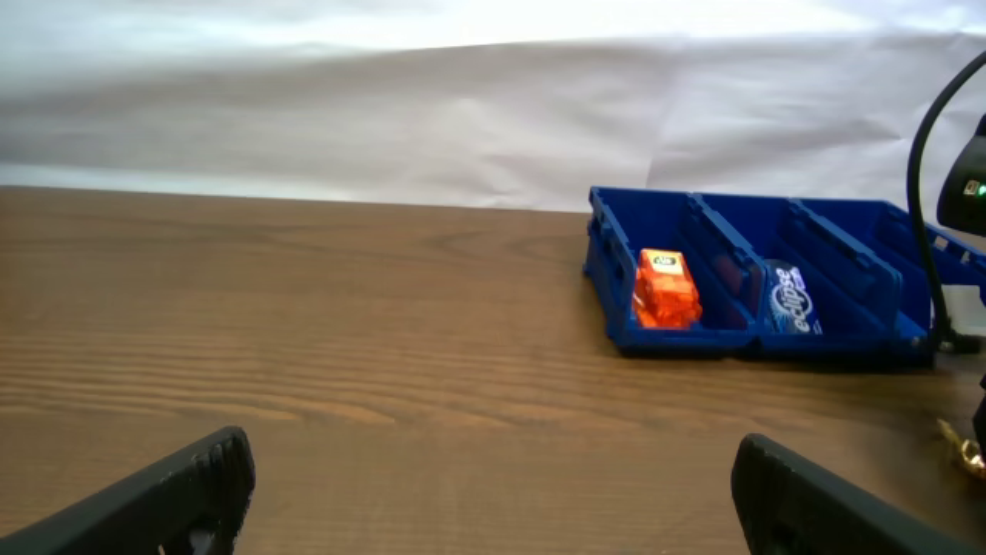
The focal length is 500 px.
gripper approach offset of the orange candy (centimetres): 28.6
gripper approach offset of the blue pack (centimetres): 29.1
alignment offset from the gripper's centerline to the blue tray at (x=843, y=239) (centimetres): right 27.4, then down 7.8
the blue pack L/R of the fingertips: right
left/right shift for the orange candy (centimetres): right 12.7
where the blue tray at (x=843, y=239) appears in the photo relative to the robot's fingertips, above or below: above
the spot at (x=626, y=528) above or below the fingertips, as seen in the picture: below
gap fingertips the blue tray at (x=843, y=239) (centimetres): 43.1
